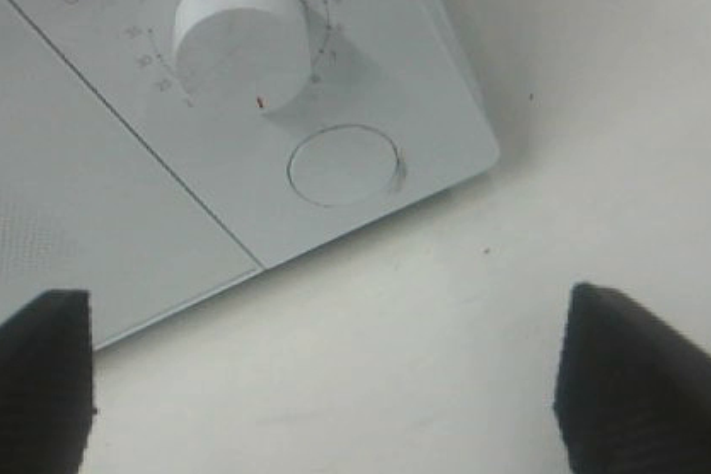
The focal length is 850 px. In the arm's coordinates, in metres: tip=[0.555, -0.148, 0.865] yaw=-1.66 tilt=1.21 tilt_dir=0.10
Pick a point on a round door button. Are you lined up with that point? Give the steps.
Round door button: pixel (345, 166)
Going straight down, the gripper lands: below the image
Gap right in the image ≈ -0.032 m
Gap up in the image ≈ 0.122 m
Image right, in the arm's axes = (cos(yaw), sin(yaw)) = (cos(-1.66), sin(-1.66)) = (-0.089, -0.996)
Image up, in the arm's axes = (-sin(yaw), cos(yaw)) = (0.996, -0.089)
Move = gap right * image right + gap up * image up = -0.032 * (-0.089, -0.996) + 0.122 * (0.996, -0.089) = (0.124, 0.021) m
Target = tip + move = (0.555, -0.148) + (0.124, 0.021) = (0.679, -0.127) m
Length of the move = sqrt(0.124^2 + 0.021^2) = 0.126 m
Lined up (within 0.02 m)? 0.126 >= 0.02, so no
